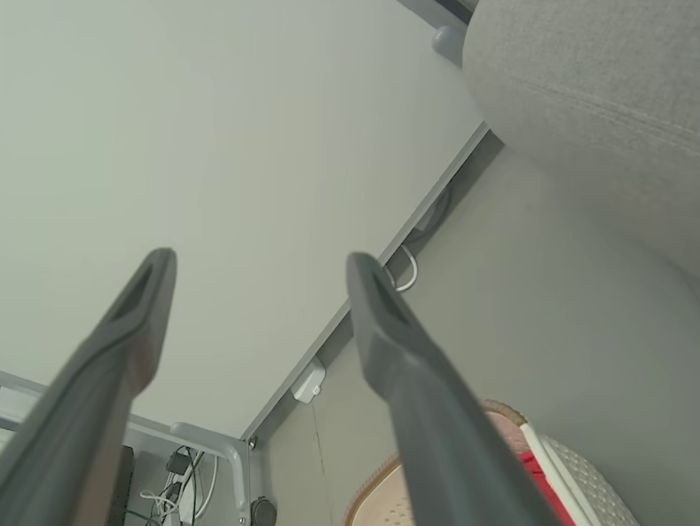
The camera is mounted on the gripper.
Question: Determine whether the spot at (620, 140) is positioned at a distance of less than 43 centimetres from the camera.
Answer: Yes.

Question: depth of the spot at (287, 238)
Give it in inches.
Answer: The depth is 31.4 inches.

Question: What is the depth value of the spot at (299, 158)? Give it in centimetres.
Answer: About 72.7 centimetres from the camera.

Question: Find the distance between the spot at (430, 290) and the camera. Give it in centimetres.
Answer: It's about 84.1 centimetres away.

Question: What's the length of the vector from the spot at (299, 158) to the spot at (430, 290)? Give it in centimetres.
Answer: They're about 34.2 centimetres apart.

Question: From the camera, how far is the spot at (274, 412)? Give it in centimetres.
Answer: It's roughly 112.5 centimetres from the lens.

